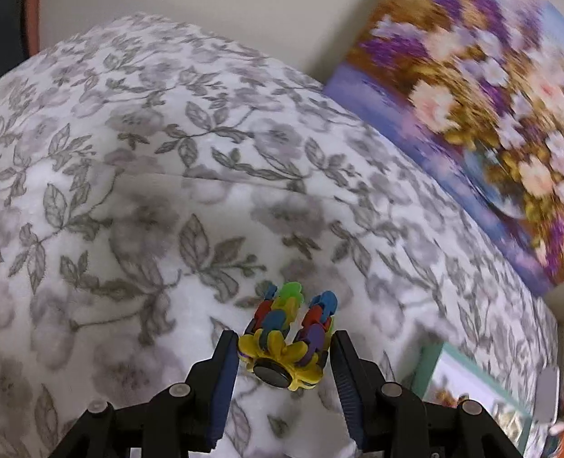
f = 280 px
**Question:** Need depth of pixel column 322, row 270 from the camera.
**Answer:** From where the picture was taken, pixel column 322, row 270 is about 25.0 centimetres away.

**Question:** What's the distance to pixel column 191, row 242 from the camera position?
**Answer:** The camera depth at pixel column 191, row 242 is 22.2 centimetres.

**Question:** Estimate depth: pixel column 174, row 413.
**Answer:** As far as I can tell, pixel column 174, row 413 is 5.9 centimetres from the camera.

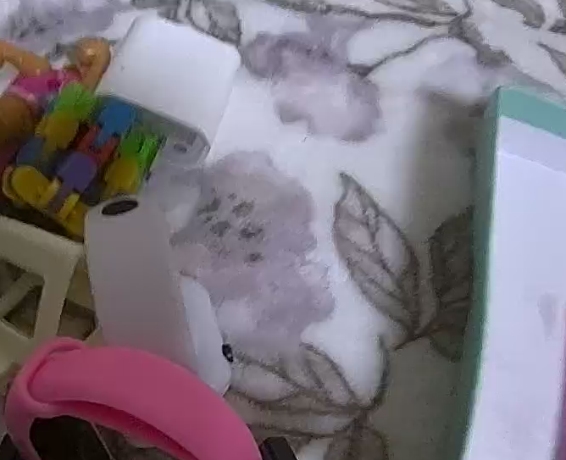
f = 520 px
**Question:** Need depth of pixel column 62, row 292 from the camera.
**Answer:** From where the picture was taken, pixel column 62, row 292 is about 11.1 centimetres away.

**Question:** What's the distance to pixel column 283, row 90 from the camera position?
**Answer:** The camera depth at pixel column 283, row 90 is 19.7 centimetres.

**Question:** Estimate depth: pixel column 438, row 196.
**Answer:** As far as I can tell, pixel column 438, row 196 is 17.7 centimetres from the camera.

